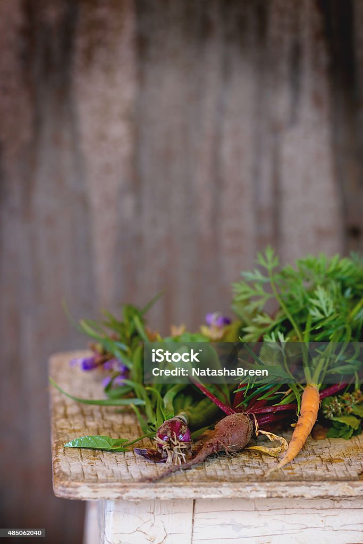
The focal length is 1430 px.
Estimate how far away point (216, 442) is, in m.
1.590
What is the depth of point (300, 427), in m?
1.604
